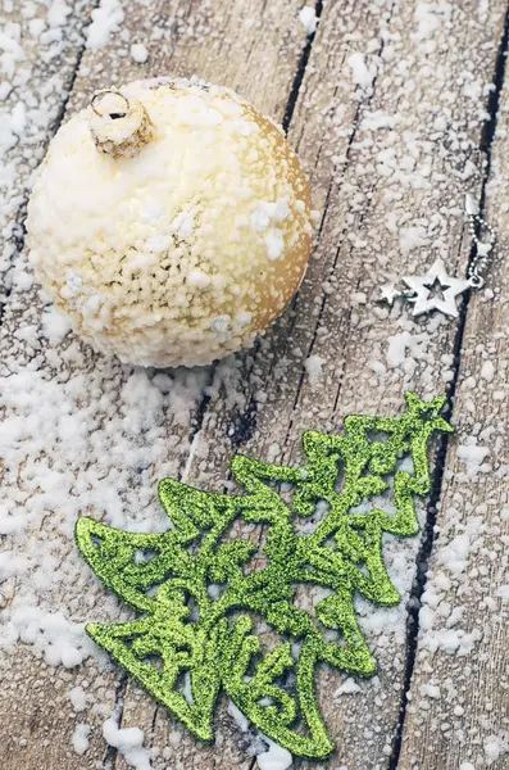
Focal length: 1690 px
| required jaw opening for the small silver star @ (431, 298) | 18 mm |
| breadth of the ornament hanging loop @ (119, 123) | 15 mm |
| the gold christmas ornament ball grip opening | 70 mm |
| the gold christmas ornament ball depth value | 413 mm |
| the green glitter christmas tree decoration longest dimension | 104 mm |
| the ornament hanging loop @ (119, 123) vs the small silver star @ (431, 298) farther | the small silver star |
